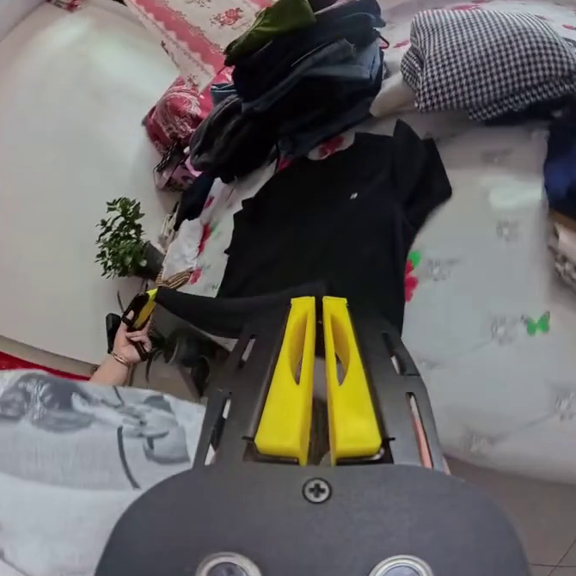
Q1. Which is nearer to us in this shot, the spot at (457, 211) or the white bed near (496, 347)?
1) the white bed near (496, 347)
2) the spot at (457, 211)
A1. 1)

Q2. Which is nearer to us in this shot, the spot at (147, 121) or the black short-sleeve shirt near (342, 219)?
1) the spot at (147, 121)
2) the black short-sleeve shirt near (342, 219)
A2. 2)

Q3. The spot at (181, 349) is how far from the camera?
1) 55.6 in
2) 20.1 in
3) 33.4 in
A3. 1)

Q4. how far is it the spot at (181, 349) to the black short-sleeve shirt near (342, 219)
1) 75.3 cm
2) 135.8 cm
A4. 2)

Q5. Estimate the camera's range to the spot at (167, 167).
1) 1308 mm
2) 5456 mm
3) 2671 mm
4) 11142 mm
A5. 1)

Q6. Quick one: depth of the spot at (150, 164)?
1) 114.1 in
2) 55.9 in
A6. 2)

